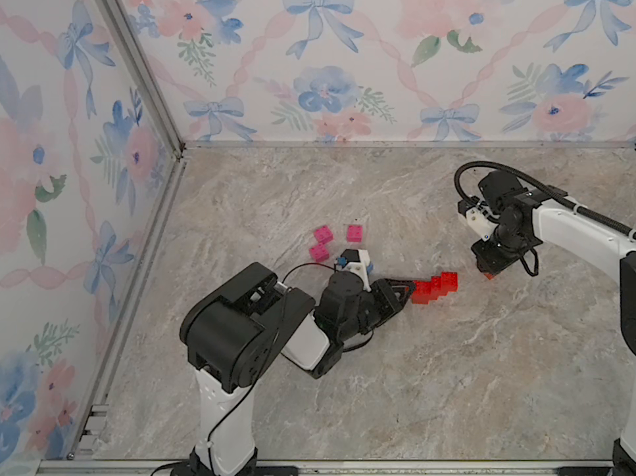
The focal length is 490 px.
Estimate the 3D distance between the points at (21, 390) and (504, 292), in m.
0.828
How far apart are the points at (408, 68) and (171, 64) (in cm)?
52.2
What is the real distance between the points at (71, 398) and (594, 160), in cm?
120.8
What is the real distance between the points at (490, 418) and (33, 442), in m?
0.730
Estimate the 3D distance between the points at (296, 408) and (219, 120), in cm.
70.9
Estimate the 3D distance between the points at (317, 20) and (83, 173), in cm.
52.9
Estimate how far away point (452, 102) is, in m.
1.176
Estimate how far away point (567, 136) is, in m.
1.261
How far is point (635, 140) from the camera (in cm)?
126.1
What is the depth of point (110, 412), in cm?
83.9
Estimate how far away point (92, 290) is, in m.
0.924
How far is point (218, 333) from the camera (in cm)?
52.1
